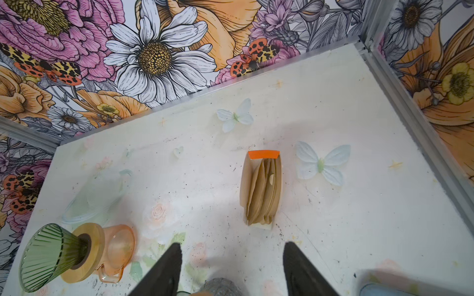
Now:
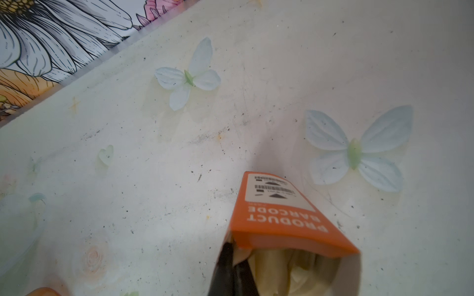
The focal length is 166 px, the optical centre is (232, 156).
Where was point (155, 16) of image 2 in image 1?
[219, 82]
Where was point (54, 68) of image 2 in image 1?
[154, 100]
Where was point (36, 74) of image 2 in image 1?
[143, 102]
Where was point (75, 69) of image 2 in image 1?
[164, 102]
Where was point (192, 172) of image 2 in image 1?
[230, 166]
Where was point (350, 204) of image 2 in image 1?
[316, 190]
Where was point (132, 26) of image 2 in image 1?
[205, 85]
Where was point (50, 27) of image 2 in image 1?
[165, 81]
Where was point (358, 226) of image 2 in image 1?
[319, 202]
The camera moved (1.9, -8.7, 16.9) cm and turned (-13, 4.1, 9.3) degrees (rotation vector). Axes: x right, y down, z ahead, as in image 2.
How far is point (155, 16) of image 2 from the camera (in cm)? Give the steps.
In image 1: (219, 82)
Lens distortion: small, but non-square pixels can throw off triangulation
Depth: about 31.4 cm
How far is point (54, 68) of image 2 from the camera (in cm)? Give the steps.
In image 1: (154, 100)
Lens distortion: small, but non-square pixels can throw off triangulation
Depth: about 34.7 cm
